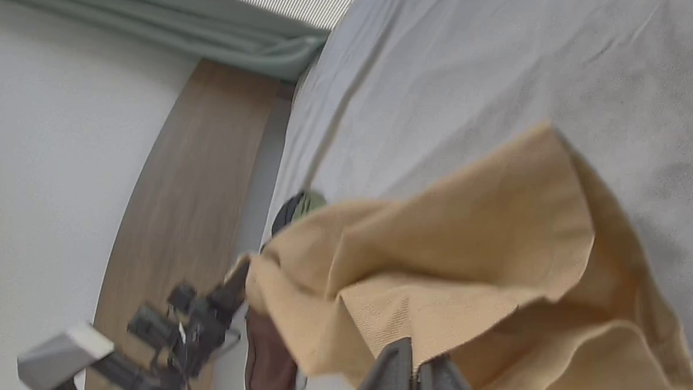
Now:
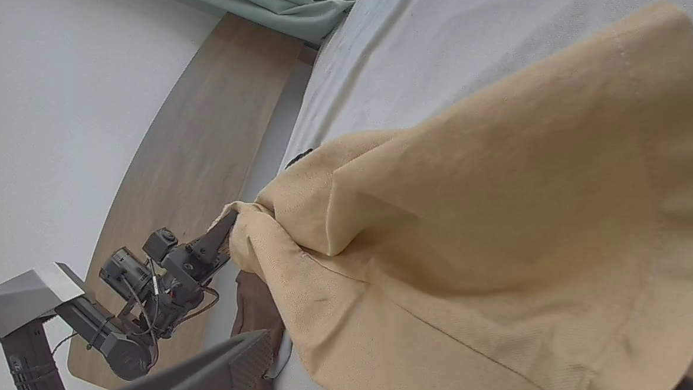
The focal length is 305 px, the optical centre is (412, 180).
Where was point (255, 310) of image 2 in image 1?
[268, 345]
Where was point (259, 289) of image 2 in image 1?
[269, 327]
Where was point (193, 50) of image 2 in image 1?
[174, 96]
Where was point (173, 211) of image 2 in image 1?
[171, 256]
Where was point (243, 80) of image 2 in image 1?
[225, 122]
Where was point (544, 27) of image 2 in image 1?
[500, 95]
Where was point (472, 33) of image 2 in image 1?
[441, 93]
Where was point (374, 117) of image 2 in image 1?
[361, 163]
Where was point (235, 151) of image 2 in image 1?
[225, 194]
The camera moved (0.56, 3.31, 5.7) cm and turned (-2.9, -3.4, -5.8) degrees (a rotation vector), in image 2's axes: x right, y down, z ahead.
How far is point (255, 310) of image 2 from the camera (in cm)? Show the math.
Same point in image 1: (268, 345)
Lens distortion: too large to triangulate
Estimated depth ≈ 46.1 cm
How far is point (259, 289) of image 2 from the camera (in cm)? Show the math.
Same point in image 1: (269, 327)
Lens distortion: too large to triangulate
Estimated depth ≈ 47.2 cm
